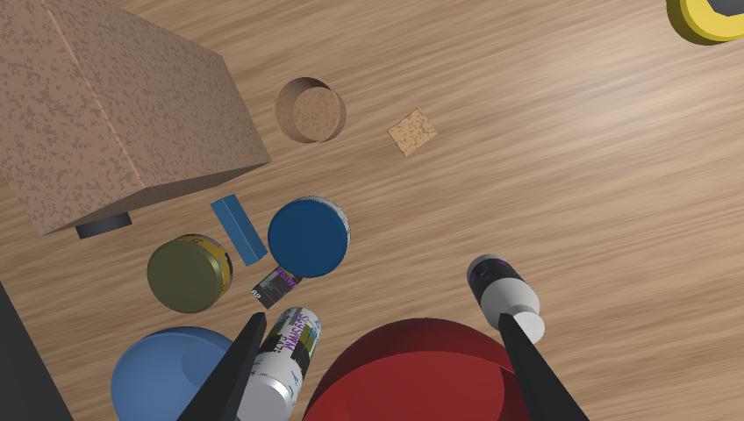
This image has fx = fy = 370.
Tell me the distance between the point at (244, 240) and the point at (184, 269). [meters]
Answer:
0.074 metres.
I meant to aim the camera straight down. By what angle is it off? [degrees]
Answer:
12 deg.
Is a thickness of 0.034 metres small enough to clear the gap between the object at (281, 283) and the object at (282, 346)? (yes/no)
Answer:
No.
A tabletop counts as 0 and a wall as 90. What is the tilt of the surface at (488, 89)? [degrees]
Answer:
0 deg.
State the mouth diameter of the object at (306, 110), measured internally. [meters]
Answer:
0.058 metres.
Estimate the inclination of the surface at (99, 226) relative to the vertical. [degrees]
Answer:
59 deg.
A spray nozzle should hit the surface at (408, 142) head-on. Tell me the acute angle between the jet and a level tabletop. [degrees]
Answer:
90 deg.
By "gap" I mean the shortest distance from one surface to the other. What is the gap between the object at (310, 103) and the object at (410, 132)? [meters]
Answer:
0.045 metres.
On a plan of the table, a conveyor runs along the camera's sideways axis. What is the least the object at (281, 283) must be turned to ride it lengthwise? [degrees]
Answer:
41 deg.
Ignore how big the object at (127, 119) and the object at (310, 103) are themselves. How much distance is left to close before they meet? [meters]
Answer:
0.037 metres.
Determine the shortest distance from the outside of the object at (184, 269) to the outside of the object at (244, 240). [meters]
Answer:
0.026 metres.
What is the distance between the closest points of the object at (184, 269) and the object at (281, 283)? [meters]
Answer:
0.027 metres.
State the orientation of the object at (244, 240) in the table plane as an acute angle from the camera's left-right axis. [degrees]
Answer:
63 deg.
